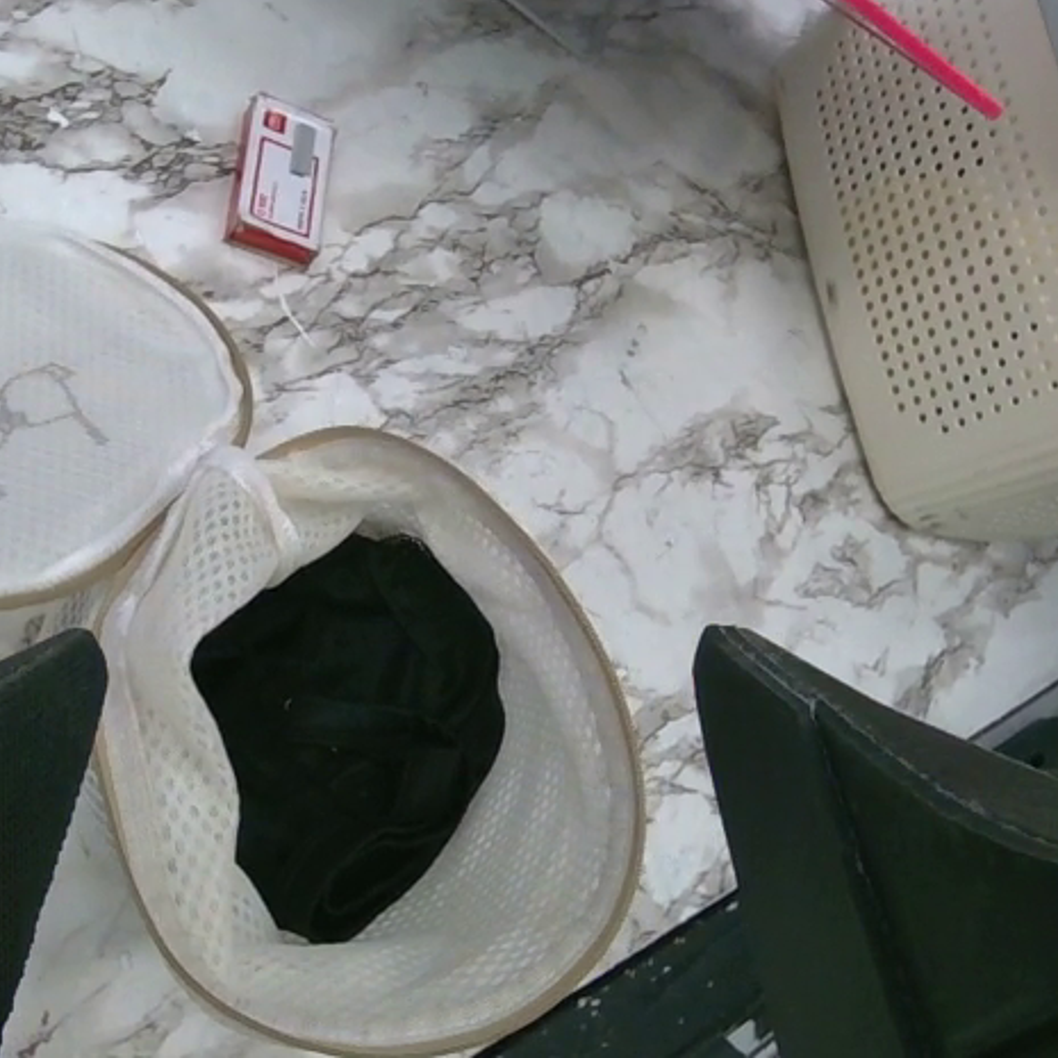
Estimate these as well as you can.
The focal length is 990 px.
- Going by the picture, should the small red-and-white box @ (285, 135) be shifted left or right to make it more off-centre?
= left
- In a left-to-right scan of the image, is the small red-and-white box @ (285, 135) met before or after the midpoint?
= before
